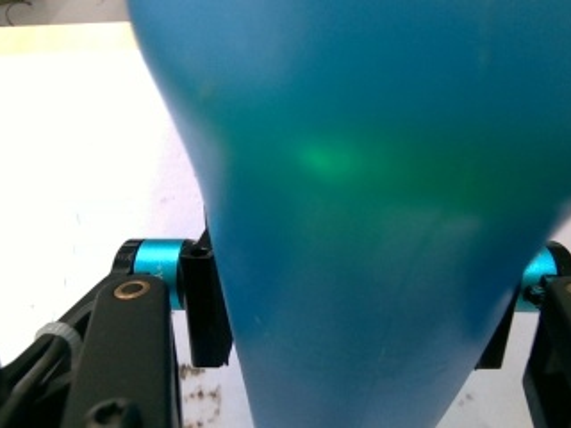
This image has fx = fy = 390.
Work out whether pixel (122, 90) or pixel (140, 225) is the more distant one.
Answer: Pixel (122, 90).
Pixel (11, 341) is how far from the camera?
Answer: About 178 mm.
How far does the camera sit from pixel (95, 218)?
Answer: About 228 mm.
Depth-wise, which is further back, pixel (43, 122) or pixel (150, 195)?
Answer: Pixel (43, 122).
